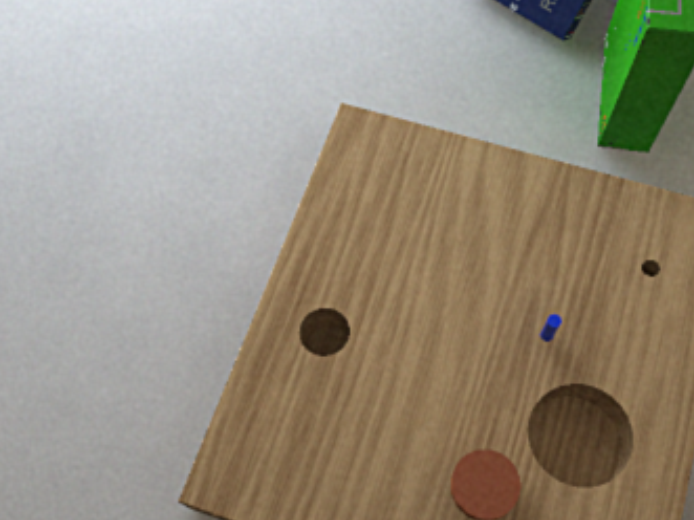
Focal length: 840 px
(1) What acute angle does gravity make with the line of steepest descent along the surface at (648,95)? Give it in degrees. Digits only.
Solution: 0
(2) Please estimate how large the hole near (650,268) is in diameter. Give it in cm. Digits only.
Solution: 0.8
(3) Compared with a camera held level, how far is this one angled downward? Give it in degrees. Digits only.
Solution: 66
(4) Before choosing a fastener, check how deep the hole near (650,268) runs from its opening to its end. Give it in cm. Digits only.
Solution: 1.4
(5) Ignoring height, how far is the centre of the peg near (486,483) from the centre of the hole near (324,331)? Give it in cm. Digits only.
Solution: 9.6
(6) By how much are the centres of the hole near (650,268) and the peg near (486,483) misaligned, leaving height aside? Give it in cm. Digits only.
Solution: 12.6
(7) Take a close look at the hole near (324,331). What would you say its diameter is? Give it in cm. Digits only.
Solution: 2.3
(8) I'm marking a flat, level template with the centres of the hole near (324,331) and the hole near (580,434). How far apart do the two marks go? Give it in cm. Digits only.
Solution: 11.8
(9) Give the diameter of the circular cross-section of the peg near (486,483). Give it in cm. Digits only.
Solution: 2.8
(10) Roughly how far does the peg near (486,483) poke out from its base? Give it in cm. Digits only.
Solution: 0.9
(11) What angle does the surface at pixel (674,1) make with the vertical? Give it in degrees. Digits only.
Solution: 90
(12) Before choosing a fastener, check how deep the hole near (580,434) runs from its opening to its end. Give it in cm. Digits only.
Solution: 2.2
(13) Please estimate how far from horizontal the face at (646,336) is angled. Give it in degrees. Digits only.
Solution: 0
